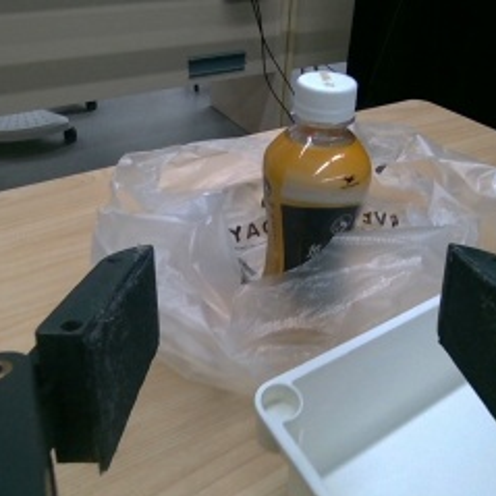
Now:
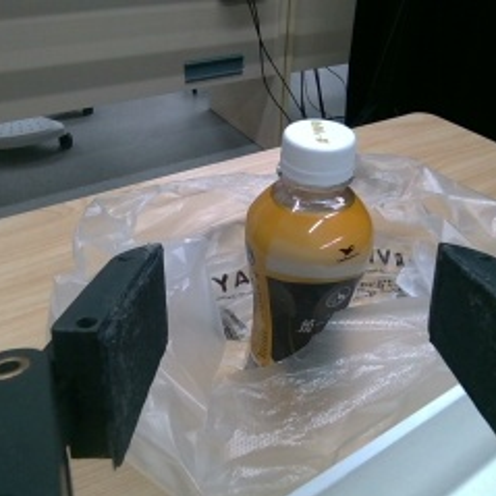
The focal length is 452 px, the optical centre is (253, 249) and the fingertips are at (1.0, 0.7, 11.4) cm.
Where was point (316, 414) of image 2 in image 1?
[324, 305]
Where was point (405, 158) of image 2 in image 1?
[400, 127]
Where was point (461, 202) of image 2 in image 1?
[449, 164]
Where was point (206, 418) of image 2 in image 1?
[230, 319]
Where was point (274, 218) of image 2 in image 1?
[288, 153]
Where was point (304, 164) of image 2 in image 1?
[315, 104]
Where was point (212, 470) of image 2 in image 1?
[239, 348]
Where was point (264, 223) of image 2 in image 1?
[279, 158]
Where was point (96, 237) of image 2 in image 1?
[129, 186]
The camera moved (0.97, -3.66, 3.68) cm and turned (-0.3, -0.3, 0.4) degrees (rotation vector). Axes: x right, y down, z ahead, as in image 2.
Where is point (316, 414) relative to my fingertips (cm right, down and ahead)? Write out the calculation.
Same point in image 1: (324, 305)
Lens distortion: small
Without the rotation = (324, 305) rotated by (0.3, 0.3, -0.4) degrees = (327, 302)
Parallax in y = 302 - 414 = -112 px
Pixels from centre = 302 - 249 = 53 px
Depth = (focal length × move down - pixels from centre × move ahead) / parallax = (452 × (-3.66) - 53 × 3.68) / (-112) = (-1654.32 - 195.04) / (-112) = -1849.36 / (-112) = 16.5 cm
Right of the camera = (x - centre x) × depth / focal length = (316 - 253) × 16.5 / 452 = 2.3 cm
Down from the camera = (y - centre y) × depth / focal length = (414 - 249) × 16.5 / 452 = 6.0 cm
From the fingertips = (right, down, depth) - fingertips = (2.3, 6.0, 16.5) - (1.0, 0.7, 11.4) = (1.3, 5.3, 5.1) cm
Between the fingers? no
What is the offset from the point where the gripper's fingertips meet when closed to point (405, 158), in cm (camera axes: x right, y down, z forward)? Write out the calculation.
Same point in image 1: (400, 127)
Lens distortion: small
Without the rotation = (400, 127) rotated by (0.3, 0.3, -0.4) degrees = (402, 123)
Parallax in y = 123 - 158 = -35 px
Pixels from centre = 123 - 249 = -126 px
Depth = (focal length × move down - pixels from centre × move ahead) / parallax = (452 × (-3.66) - (-126) × 3.68) / (-35) = (-1654.32 - (-463.68)) / (-35) = -1190.64 / (-35) = 34.0 cm
Right of the camera = (x - centre x) × depth / focal length = (405 - 253) × 34.0 / 452 = 11.4 cm
Down from the camera = (y - centre y) × depth / focal length = (158 - 249) × 34.0 / 452 = -6.8 cm
From the fingertips = (right, down, depth) - fingertips = (11.4, -6.8, 34.0) - (1.0, 0.7, 11.4) = (10.4, -7.5, 22.6) cm
Between the fingers? no
